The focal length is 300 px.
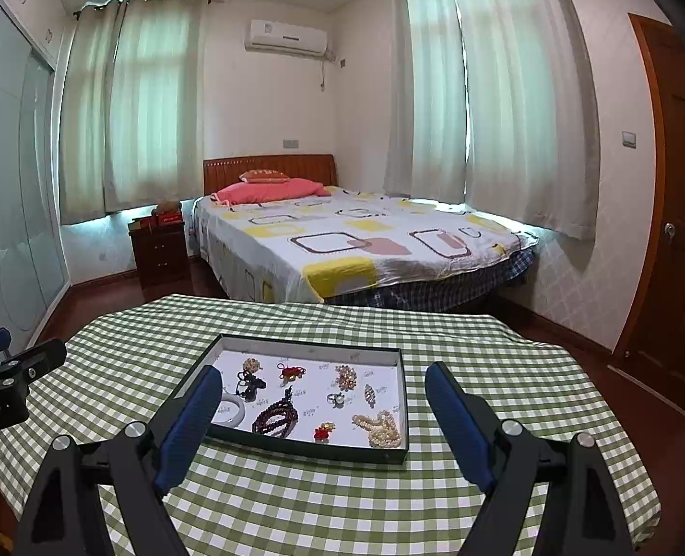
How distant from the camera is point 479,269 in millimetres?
1160

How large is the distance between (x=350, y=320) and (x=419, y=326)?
16.2cm

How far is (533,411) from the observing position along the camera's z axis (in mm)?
366

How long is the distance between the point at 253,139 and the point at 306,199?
952mm

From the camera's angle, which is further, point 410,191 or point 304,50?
point 304,50

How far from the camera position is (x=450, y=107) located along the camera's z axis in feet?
5.352

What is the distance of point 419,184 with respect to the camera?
2.023 m

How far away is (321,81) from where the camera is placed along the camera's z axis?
2.668 m

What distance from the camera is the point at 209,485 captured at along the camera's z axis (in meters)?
0.255

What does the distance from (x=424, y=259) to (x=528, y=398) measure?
0.647 meters

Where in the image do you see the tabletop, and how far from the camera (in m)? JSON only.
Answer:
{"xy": [331, 513], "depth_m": 0.241}

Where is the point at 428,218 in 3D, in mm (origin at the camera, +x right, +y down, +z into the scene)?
(474, -326, 1545)

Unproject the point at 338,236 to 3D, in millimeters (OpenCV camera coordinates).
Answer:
(-12, -151, 1068)

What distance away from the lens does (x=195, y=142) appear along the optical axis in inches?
82.09

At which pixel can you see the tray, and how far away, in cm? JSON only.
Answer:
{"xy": [304, 451], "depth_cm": 30.7}

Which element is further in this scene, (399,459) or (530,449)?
(399,459)

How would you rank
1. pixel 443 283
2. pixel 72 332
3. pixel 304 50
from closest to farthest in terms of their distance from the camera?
pixel 443 283, pixel 72 332, pixel 304 50

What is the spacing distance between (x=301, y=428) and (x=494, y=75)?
6.621 feet

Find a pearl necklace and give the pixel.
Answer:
(379, 428)

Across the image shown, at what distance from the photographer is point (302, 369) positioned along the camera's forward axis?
1.565ft
